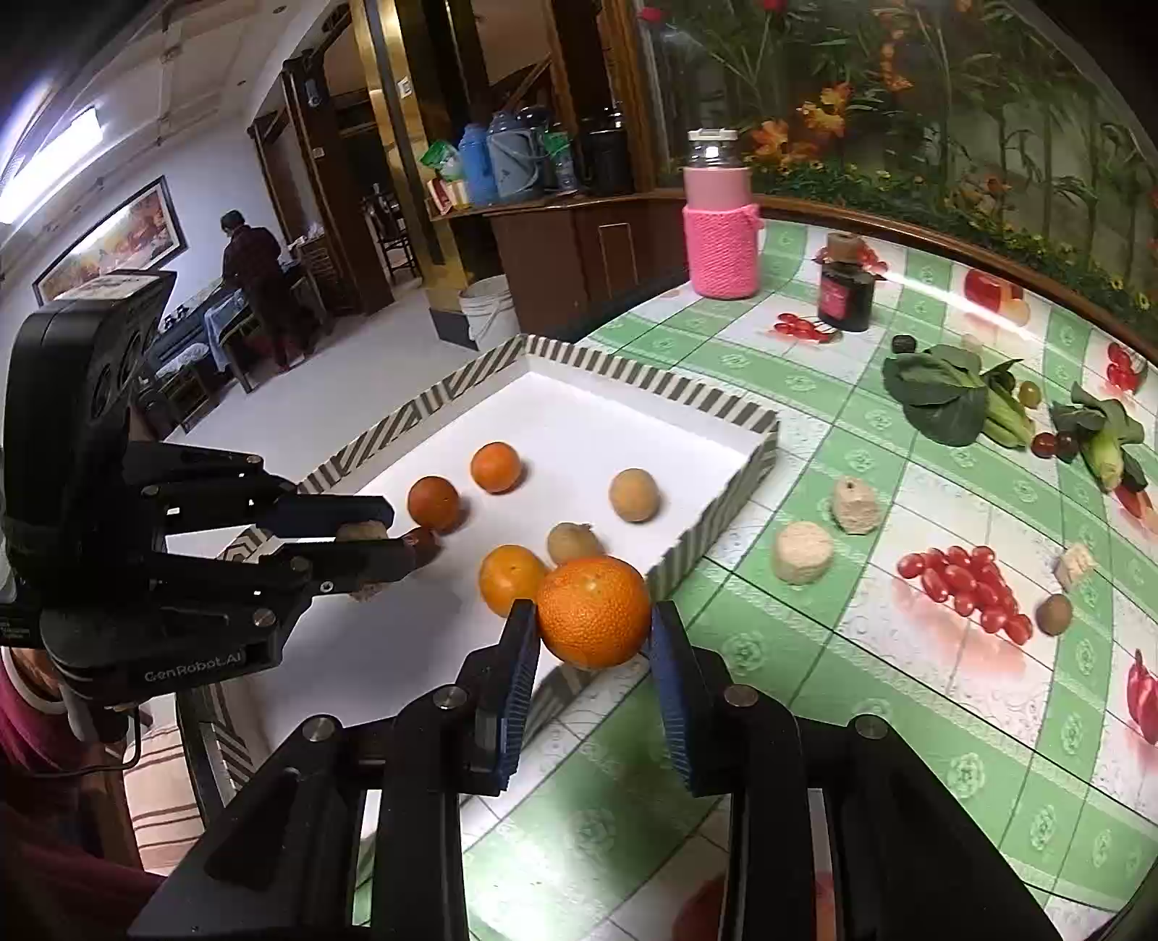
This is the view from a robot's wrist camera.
the small brown fruit located at (633,491) - width	24 mm
d(the small brown fruit located at (633,491), the white tray located at (580,413))	111 mm
the small brown fruit located at (633,491) depth estimate	223 mm
